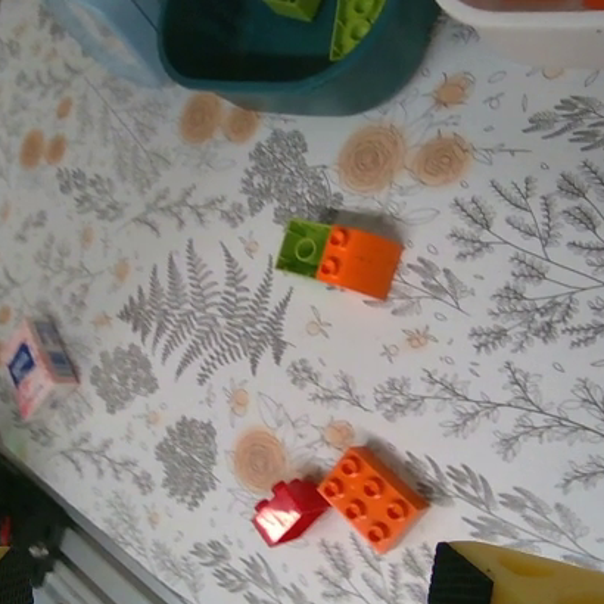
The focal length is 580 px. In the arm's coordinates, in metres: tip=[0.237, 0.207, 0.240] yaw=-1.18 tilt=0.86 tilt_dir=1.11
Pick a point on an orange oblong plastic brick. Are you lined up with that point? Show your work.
Orange oblong plastic brick: pixel (371, 497)
Spot straight below the gripper: (515, 486)
Offset right in the picture ≈ -0.064 m
Offset up in the picture ≈ -0.005 m
Picture right, in the arm's axes = (cos(yaw), sin(yaw)) = (cos(-1.18), sin(-1.18)) = (0.381, -0.925)
Picture up, in the arm's axes = (-sin(yaw), cos(yaw)) = (0.925, 0.381)
Move = offset right × picture right + offset up × picture up = -0.064 × (0.381, -0.925) + (-0.005) × (0.925, 0.381) = (-0.029, 0.057) m
Goal = tip + move = (0.237, 0.207) + (-0.029, 0.057) = (0.208, 0.264) m
Distance to move = √((-0.029)² + 0.057²) = 0.064 m
Lined up (within 0.02 m)? 0.064 ≥ 0.02, so no
